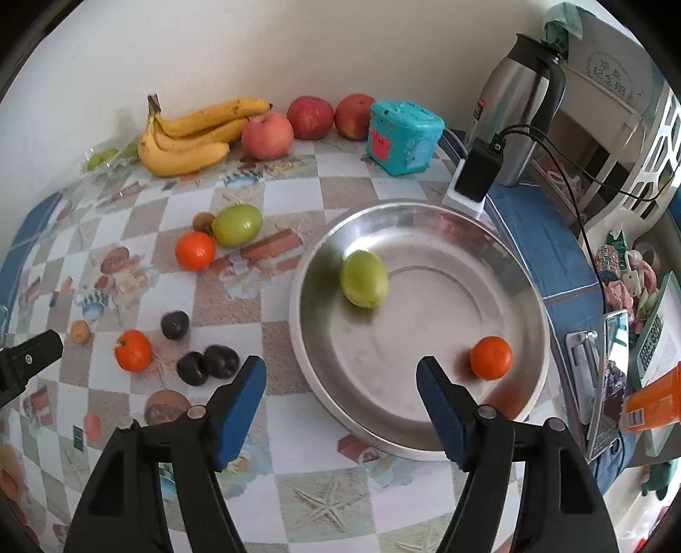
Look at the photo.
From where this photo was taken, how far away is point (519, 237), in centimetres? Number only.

28.4

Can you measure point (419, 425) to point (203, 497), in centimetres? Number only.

16.7

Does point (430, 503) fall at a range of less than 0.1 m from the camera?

no

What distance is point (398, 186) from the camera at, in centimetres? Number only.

30.5

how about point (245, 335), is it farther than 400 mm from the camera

no

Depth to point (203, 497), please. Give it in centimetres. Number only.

4.0

